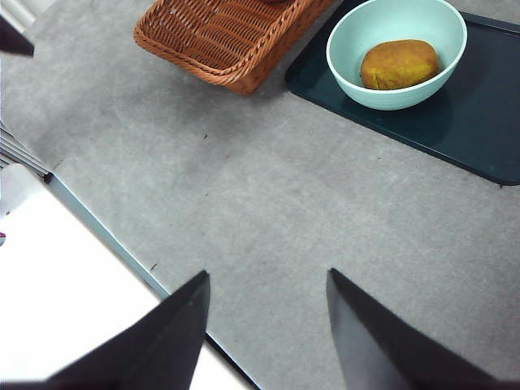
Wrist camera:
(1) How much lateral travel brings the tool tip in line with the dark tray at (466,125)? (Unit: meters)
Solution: 0.183 m right
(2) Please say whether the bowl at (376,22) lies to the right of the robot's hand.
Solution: Yes
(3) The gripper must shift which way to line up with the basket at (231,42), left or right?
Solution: Left
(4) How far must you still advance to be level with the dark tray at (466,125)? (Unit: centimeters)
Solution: 23.2 cm
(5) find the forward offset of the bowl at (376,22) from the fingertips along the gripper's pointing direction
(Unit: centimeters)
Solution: 30.8 cm
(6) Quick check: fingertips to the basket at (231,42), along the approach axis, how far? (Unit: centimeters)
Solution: 40.8 cm
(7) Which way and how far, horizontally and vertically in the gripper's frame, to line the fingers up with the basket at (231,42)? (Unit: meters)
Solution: 0.045 m left and 0.083 m up
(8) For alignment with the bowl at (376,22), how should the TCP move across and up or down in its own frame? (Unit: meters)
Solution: 0.112 m right and 0.099 m up
